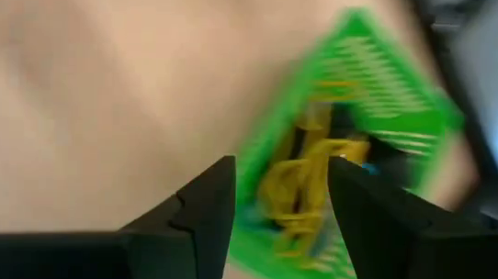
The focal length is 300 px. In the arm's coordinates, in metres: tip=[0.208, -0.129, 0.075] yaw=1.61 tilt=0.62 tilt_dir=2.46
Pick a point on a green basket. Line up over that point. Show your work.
Green basket: at (368, 83)
Spot straight below the gripper: (215, 159)
Offset right in the picture ≈ 0.103 m
Offset up in the picture ≈ 0.053 m
Picture right, in the arm's axes = (cos(yaw), sin(yaw)) = (cos(1.61), sin(1.61)) = (-0.039, 0.999)
Picture up, in the arm's axes = (-sin(yaw), cos(yaw)) = (-0.999, -0.039)
Move = offset right · picture right + offset up · picture up = 0.103 · (-0.039, 0.999) + 0.053 · (-0.999, -0.039) = (-0.057, 0.101) m
New position = tip + move = (0.208, -0.129) + (-0.057, 0.101) = (0.151, -0.028) m
Distance to move = √((-0.057)² + 0.101²) = 0.116 m
Lined up before moving (within 0.02 m)? 0.116 ≥ 0.02, so no
